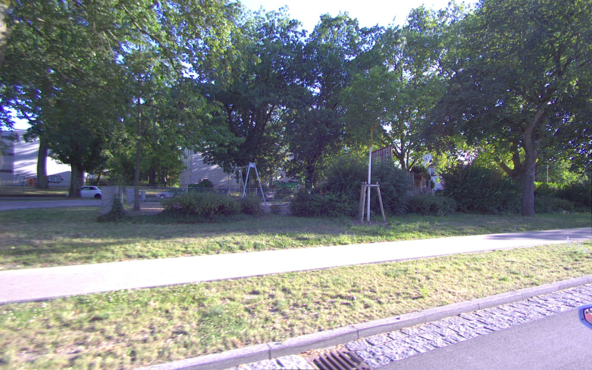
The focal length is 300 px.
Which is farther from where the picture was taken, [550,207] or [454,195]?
[550,207]

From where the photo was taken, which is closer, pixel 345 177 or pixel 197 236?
pixel 197 236

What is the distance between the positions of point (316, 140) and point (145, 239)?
74.8 feet

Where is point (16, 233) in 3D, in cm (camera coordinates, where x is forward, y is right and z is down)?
(636, -590, 93)

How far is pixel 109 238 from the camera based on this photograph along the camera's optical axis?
6600 mm

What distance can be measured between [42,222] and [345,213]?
9.23 meters

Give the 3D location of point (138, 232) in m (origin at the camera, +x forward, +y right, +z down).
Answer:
(7.25, -3.81, 1.03)

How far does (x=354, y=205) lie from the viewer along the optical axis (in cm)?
1161

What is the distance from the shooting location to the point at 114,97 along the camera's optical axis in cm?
791

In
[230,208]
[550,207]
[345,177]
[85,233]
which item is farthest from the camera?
[550,207]

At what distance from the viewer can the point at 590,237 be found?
878 cm

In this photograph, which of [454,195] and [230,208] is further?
[454,195]

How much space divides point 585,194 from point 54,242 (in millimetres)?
26773

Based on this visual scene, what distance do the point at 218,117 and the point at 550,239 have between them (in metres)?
12.5

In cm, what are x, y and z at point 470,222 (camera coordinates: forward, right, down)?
(1122, 638, 124)

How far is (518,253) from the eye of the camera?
6.96 m

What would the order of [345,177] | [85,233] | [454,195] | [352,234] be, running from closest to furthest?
[85,233] → [352,234] → [345,177] → [454,195]

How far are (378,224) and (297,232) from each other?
263 cm

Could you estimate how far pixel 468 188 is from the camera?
1536cm

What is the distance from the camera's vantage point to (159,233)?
23.9 feet

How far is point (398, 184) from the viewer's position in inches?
505

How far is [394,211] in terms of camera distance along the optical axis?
13.0 meters

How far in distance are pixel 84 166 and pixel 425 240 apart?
2794 cm
